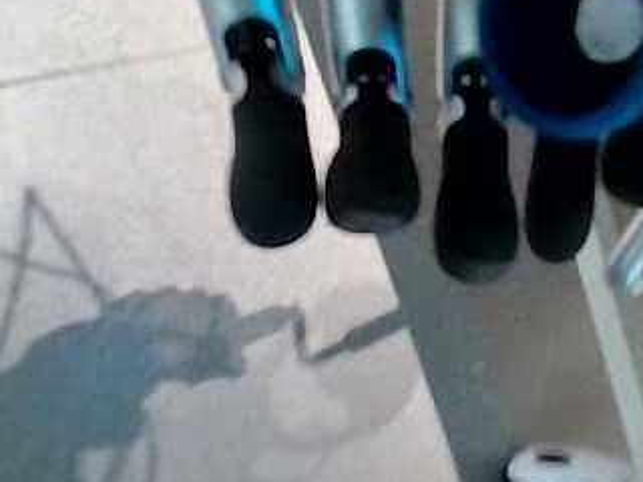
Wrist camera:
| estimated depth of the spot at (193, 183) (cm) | 59.8 |
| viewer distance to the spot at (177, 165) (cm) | 59.4 |
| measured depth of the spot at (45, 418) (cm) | 51.8 |
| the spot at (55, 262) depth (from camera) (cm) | 53.7 |
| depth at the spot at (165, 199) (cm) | 58.4 |
